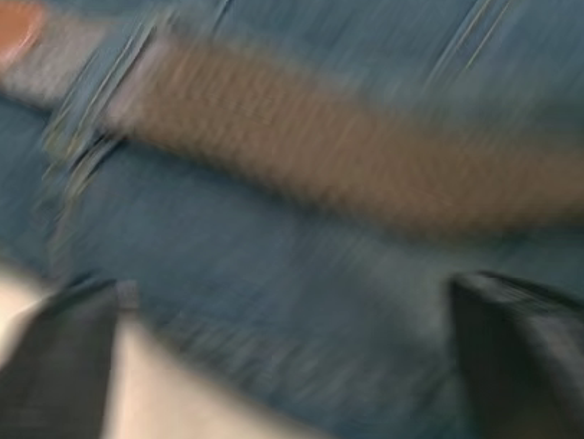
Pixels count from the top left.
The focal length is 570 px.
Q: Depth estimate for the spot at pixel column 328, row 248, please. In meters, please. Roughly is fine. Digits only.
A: 0.12
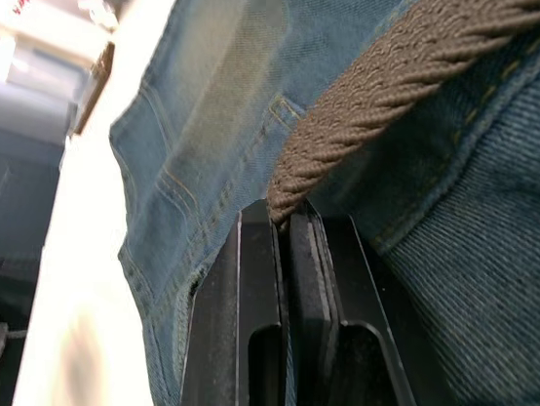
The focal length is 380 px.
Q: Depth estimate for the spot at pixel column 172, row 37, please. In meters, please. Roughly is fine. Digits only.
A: 0.33
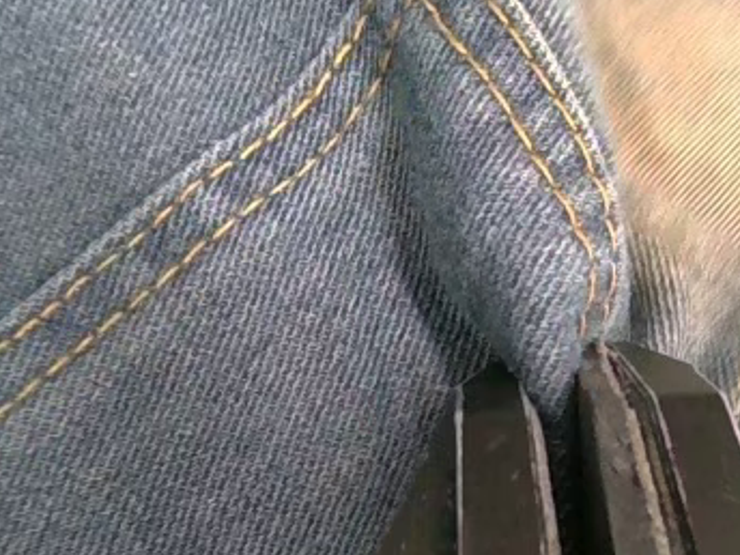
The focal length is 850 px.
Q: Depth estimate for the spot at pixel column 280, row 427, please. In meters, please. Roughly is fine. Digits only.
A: 0.10
